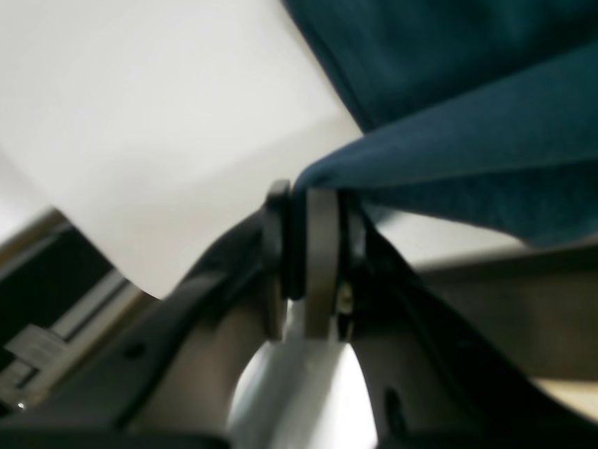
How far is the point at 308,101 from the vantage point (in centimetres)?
17.4

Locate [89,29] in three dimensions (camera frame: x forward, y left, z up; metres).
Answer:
(0.209, 0.114, 0.107)

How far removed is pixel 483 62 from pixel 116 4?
175mm

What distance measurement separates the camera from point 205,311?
0.230ft

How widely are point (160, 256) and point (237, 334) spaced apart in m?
0.268

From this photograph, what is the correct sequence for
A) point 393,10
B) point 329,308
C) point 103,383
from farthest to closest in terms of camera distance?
1. point 393,10
2. point 329,308
3. point 103,383

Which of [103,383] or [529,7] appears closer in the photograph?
[103,383]

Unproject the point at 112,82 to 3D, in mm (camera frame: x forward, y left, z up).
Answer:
(227, 111, 84)

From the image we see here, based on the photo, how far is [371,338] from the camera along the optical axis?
87mm

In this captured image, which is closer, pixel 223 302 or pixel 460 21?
pixel 223 302

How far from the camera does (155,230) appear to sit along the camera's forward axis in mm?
308

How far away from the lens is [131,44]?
0.664 feet

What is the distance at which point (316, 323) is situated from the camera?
0.095 metres

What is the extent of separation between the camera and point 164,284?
1.163 feet

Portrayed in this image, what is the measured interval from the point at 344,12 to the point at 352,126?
0.152 ft

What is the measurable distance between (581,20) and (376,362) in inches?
4.65

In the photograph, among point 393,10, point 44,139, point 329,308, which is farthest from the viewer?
point 44,139

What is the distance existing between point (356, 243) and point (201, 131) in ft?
0.516

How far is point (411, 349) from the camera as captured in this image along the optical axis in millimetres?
68

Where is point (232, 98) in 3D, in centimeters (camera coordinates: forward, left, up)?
(19.5, 3.4, 6.4)

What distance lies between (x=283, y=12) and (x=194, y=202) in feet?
0.486

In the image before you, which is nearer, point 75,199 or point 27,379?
point 75,199

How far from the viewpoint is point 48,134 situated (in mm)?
290
